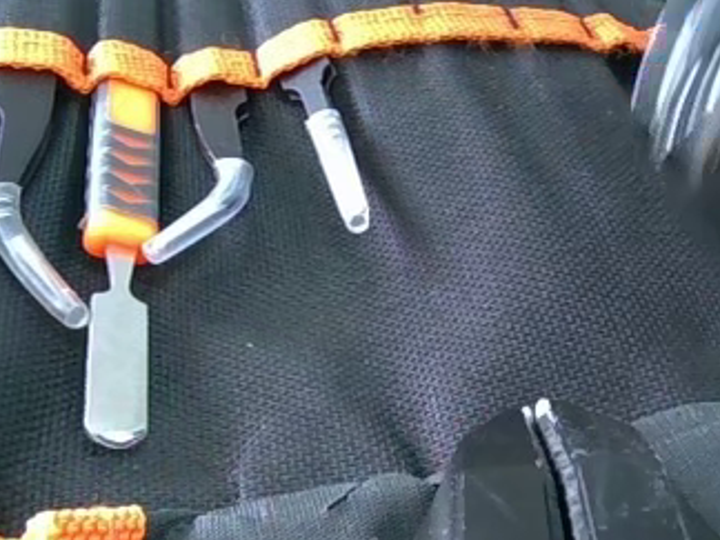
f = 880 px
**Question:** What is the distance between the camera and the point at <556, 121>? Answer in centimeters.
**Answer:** 14.0 centimeters

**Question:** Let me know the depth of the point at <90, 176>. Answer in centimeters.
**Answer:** 12.7 centimeters

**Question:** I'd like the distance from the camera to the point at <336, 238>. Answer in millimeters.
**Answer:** 127 millimeters

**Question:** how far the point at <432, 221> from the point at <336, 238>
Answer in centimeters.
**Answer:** 1.4 centimeters

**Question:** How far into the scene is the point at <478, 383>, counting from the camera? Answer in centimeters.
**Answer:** 10.7 centimeters

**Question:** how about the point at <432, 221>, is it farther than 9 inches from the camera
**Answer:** no

